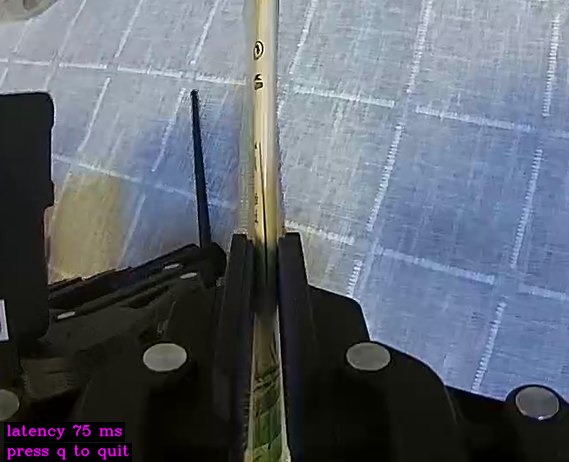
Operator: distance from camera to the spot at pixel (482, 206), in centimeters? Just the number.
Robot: 23.7
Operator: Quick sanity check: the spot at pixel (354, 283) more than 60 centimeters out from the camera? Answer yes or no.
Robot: No
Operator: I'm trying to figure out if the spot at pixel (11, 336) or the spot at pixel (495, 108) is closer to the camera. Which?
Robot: spot at pixel (11, 336)
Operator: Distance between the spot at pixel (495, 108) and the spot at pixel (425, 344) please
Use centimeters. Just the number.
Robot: 11.5
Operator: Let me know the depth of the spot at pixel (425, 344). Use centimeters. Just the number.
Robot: 23.6
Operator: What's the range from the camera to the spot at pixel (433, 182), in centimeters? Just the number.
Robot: 24.9
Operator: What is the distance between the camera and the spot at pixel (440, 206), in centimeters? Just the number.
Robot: 24.5
